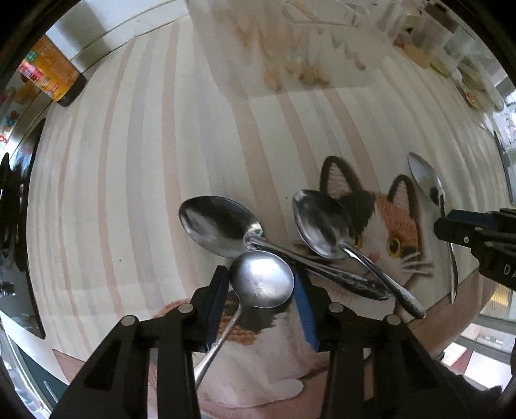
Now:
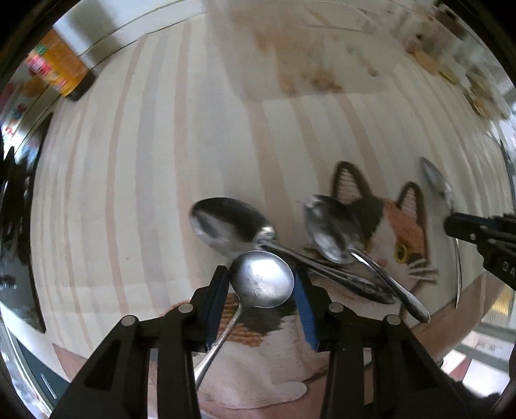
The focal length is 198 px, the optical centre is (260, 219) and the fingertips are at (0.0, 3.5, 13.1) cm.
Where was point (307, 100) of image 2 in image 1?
[294, 96]
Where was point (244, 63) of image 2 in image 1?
[230, 64]
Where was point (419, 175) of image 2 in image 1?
[411, 168]
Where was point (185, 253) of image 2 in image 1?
[176, 252]
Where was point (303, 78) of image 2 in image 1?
[289, 74]
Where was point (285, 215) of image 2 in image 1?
[274, 211]
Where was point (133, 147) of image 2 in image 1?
[123, 147]
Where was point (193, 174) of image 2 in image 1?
[182, 172]
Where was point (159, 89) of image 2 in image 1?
[148, 90]
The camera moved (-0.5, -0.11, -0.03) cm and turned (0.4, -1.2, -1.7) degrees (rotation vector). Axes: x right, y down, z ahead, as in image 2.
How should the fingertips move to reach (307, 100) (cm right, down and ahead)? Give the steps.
Match in image 1: (294, 96)
Lens distortion: too large to triangulate
Depth ≈ 14.7 cm
Right of the camera ≈ 4.1 cm
Down from the camera ≈ -10.4 cm
From the fingertips = (right, down, depth) − fingertips = (4.1, -10.4, 14.7) − (0.0, 3.5, 13.1) = (4.1, -13.9, 1.6) cm
Is that point where the fingertips would close? no
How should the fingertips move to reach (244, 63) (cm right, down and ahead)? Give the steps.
Match in image 1: (230, 64)
Lens distortion: too large to triangulate
Depth ≈ 15.7 cm
Right of the camera ≈ -1.7 cm
Down from the camera ≈ -16.1 cm
From the fingertips = (right, down, depth) − fingertips = (-1.7, -16.1, 15.7) − (0.0, 3.5, 13.1) = (-1.7, -19.6, 2.6) cm
Is that point where the fingertips would close? no
